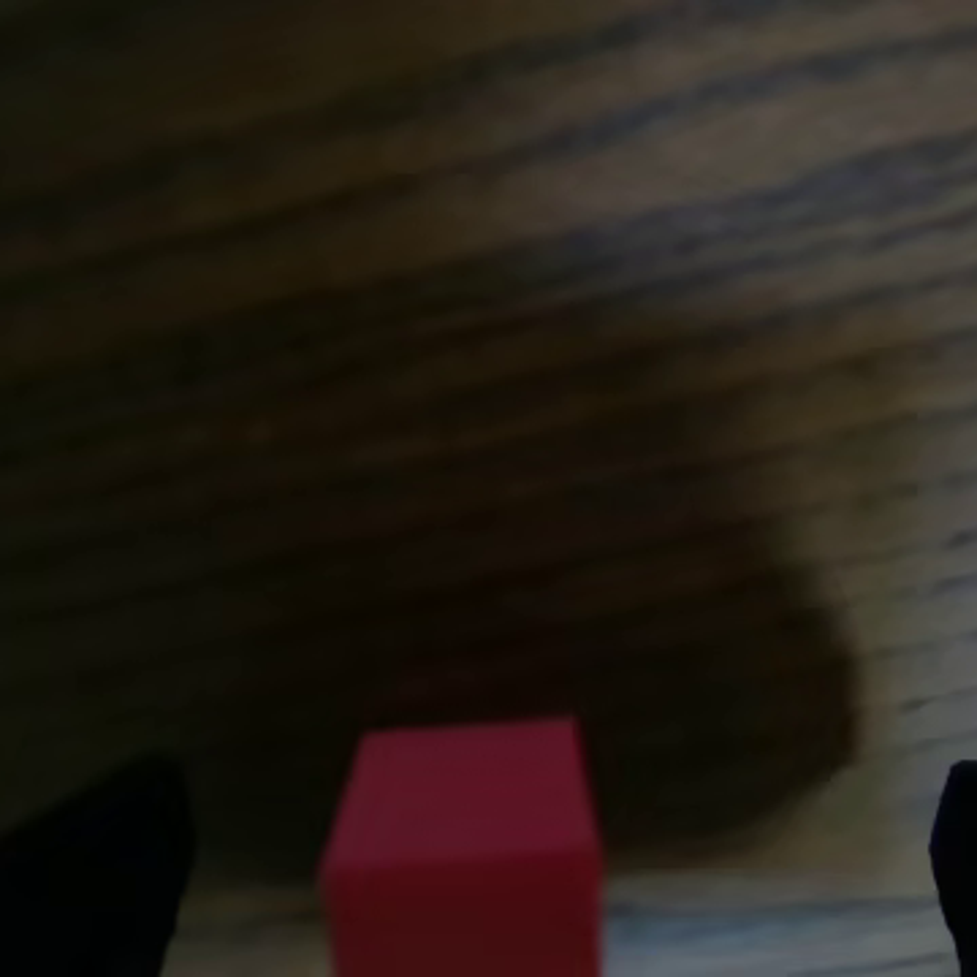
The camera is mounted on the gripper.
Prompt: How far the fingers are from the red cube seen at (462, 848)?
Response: 1.8 centimetres.

